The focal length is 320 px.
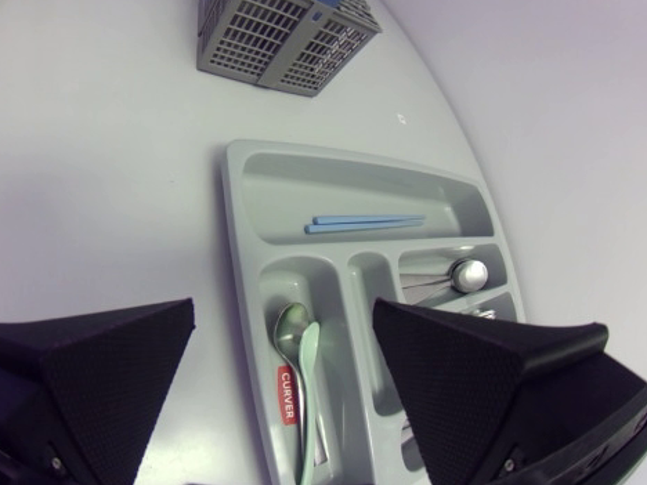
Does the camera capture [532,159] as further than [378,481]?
Yes

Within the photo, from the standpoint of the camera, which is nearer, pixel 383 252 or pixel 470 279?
pixel 383 252

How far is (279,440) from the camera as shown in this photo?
0.160 metres

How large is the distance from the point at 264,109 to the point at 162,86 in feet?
0.340

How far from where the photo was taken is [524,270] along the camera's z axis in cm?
55.0

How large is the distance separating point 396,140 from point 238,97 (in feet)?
0.769

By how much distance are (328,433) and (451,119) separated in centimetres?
63.9

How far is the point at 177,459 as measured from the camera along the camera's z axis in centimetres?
14.5

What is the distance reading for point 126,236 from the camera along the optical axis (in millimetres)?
174

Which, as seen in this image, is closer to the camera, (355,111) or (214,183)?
(214,183)

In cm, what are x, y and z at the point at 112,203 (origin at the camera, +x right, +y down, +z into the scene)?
(-13.9, -2.5, 17.4)

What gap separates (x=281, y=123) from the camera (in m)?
0.293

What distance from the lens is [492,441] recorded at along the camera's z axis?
0.050 metres

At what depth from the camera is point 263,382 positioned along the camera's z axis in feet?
0.549

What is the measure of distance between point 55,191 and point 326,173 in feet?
0.716

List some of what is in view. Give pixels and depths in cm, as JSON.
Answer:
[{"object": "green spoon", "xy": [310, 347], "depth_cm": 21.8}, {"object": "basket", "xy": [288, 26], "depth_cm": 22.4}, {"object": "organizer", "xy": [238, 242], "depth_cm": 18.8}]

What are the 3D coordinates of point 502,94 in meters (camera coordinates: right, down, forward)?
(0.404, -0.313, 0.555)

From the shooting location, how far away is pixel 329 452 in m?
0.202
